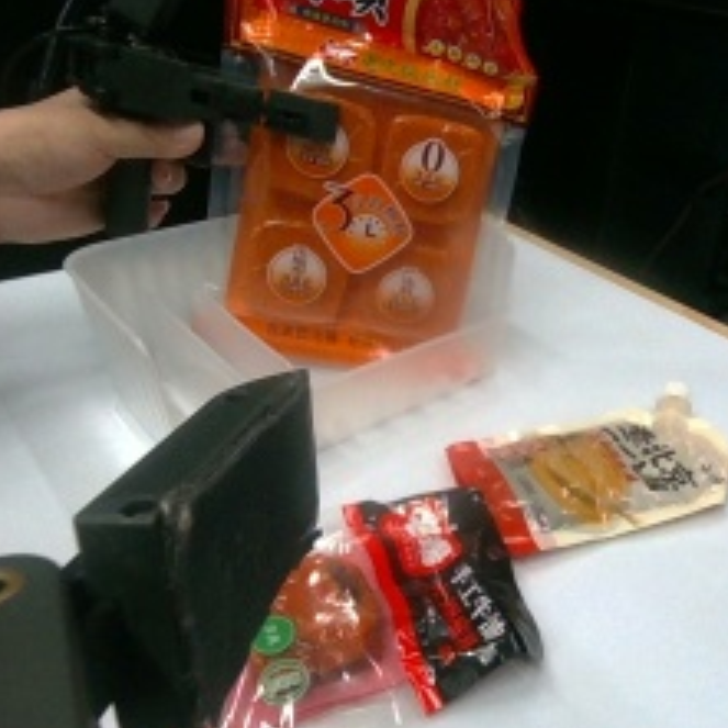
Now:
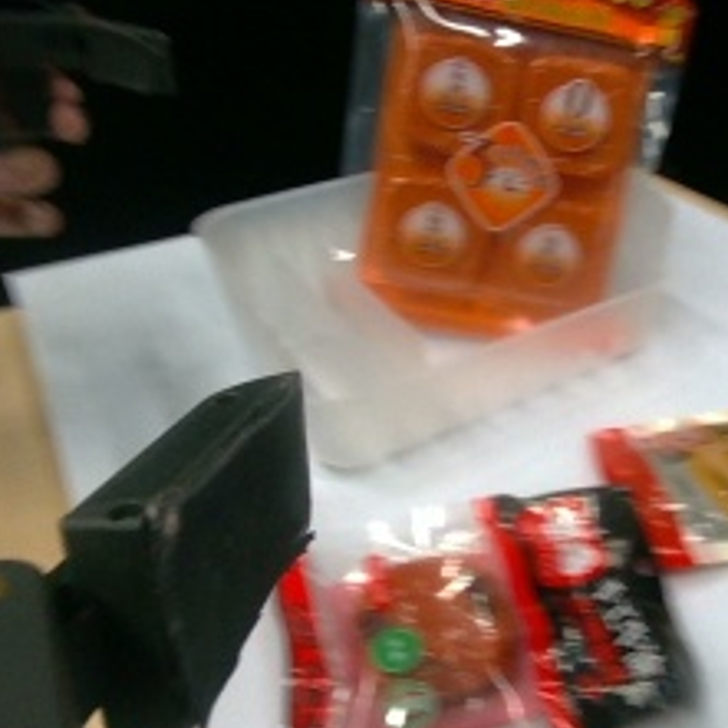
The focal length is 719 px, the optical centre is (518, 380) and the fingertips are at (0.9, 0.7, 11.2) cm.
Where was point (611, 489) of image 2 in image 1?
[466, 490]
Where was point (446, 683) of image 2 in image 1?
[319, 660]
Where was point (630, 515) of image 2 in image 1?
[484, 512]
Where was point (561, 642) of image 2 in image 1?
[424, 620]
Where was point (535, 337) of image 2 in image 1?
[394, 363]
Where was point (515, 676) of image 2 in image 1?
[382, 651]
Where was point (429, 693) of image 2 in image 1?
[303, 670]
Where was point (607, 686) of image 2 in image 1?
[462, 652]
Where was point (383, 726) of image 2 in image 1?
[261, 700]
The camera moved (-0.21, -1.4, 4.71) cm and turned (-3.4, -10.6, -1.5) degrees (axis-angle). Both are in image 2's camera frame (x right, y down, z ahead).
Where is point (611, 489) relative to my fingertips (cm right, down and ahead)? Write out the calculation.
Same point in image 1: (466, 490)
Lens distortion: small
With the camera's turn undone = (466, 490) rotated by (3.4, 10.6, 1.5) degrees = (597, 447)
Shift in y = 447 − 489 = -42 px
Pixels from centre = 447 − 380 = 67 px
Depth = (focal length × move down − pixels from centre × move ahead) ÷ shift = (719 × (-1.4) − 67 × 4.71) ÷ (-42) = (-1006.6 − 315.57) ÷ (-42) = -1322.17 ÷ (-42) = 31.5 cm
Right of the camera = (x − centre x) × depth ÷ focal length = (611 − 518) × 31.5 ÷ 719 = 4.1 cm
Down from the camera = (y − centre y) × depth ÷ focal length = (489 − 380) × 31.5 ÷ 719 = 4.8 cm
Offset = (right, down, depth) − fingertips = (4.1, 4.8, 31.5) − (0.9, 0.7, 11.2) = (3.2, 4.1, 20.3) cm
Between the fingers? no
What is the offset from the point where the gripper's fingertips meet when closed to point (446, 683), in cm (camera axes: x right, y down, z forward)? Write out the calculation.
Same point in image 1: (319, 660)
Lens distortion: small
With the camera's turn undone = (319, 660) rotated by (3.4, 10.6, 1.5) degrees = (453, 600)
Shift in y = 600 − 683 = -83 px
Pixels from centre = 600 − 380 = 220 px
Depth = (focal length × move down − pixels from centre × move ahead) ÷ shift = (719 × (-1.4) − 220 × 4.71) ÷ (-83) = (-1006.6 − 1036.2) ÷ (-83) = -2042.8 ÷ (-83) = 24.6 cm
Right of the camera = (x − centre x) × depth ÷ focal length = (446 − 518) × 24.6 ÷ 719 = -2.5 cm
Down from the camera = (y − centre y) × depth ÷ focal length = (683 − 380) × 24.6 ÷ 719 = 10.4 cm
Offset = (right, down, depth) − fingertips = (-2.5, 10.4, 24.6) − (0.9, 0.7, 11.2) = (-3.4, 9.7, 13.4) cm
Between the fingers? no
